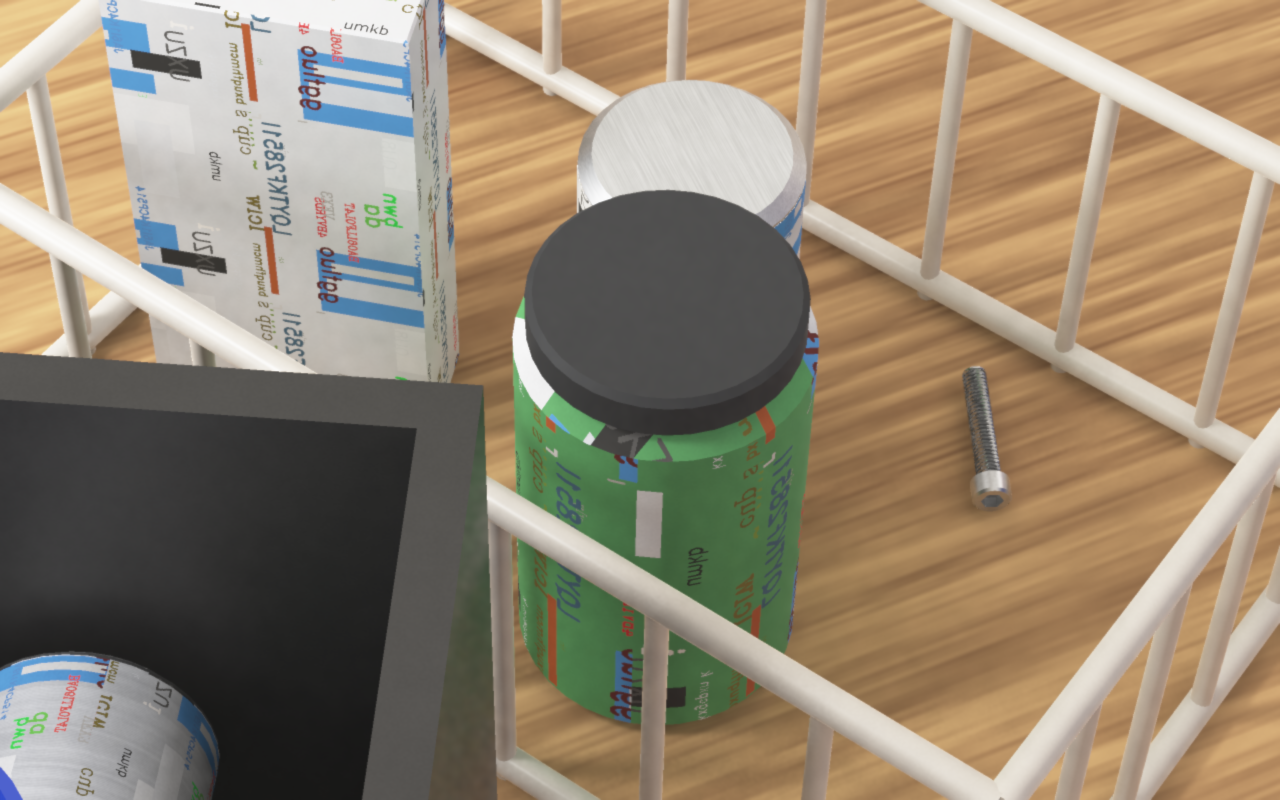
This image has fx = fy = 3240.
Tell me how far into the scene the surface at (309, 289) sits, measured from the camera. Give it in cm.

96.8

Tell me if the jar seen at (663, 436) is nearer to the camera than 200 centimeters. True or false?

true

What depth would a depth sensor at the camera report for the bolt seen at (984, 444) (cm)?

100.9

between the surface at (202, 764) and the surface at (1218, 757) which is further from camera

surface at (1218, 757)

Camera-to-surface at (652, 571) range (cm)?

88.6

Estimate the extra distance from the camera to the surface at (311, 327) compared with the surface at (1043, 732). Give it in cm.

18.8

Report the point-to-point distance between the jar seen at (663, 436) and the bolt seen at (984, 444). Give it in cm.

19.2

What's the camera's distance to the surface at (560, 178) (cm)?

108.7

